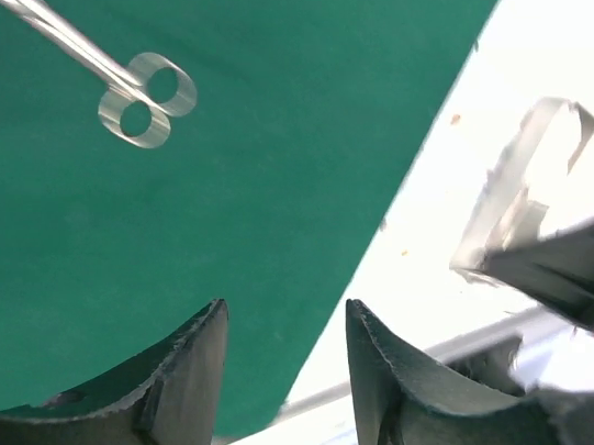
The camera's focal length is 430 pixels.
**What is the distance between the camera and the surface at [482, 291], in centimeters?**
51.3

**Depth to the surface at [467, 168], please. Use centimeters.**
39.2

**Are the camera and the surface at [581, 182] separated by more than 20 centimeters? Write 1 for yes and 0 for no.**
1

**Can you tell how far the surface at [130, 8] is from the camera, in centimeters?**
20.8

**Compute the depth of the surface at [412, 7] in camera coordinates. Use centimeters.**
28.5

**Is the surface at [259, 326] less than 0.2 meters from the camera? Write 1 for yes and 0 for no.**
0

